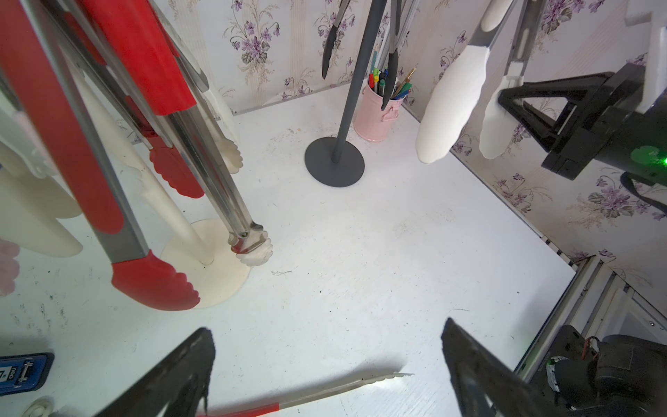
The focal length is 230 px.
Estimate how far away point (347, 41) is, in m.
0.644
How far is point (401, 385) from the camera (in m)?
0.346
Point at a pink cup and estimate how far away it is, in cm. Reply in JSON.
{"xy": [373, 122], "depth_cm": 54.8}
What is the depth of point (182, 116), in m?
0.142
